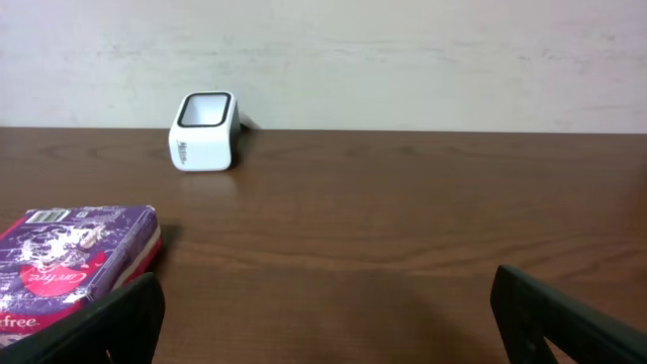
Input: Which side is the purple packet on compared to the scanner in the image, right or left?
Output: Left
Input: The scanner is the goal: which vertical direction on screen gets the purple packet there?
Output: Up
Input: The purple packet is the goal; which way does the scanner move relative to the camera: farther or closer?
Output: Closer
